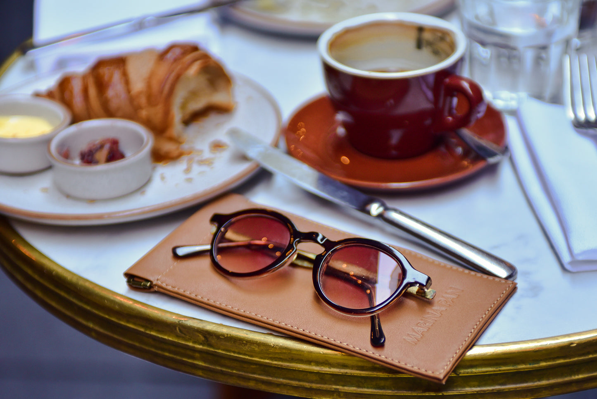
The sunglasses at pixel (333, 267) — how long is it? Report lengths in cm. approx. 14 centimetres
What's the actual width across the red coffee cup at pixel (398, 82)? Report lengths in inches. approx. 4 inches
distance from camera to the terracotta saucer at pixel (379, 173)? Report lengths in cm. approx. 54 centimetres
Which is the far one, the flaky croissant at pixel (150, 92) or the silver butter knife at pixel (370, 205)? the flaky croissant
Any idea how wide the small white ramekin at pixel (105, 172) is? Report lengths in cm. approx. 6 centimetres
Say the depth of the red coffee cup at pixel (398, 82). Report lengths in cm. approx. 51 centimetres
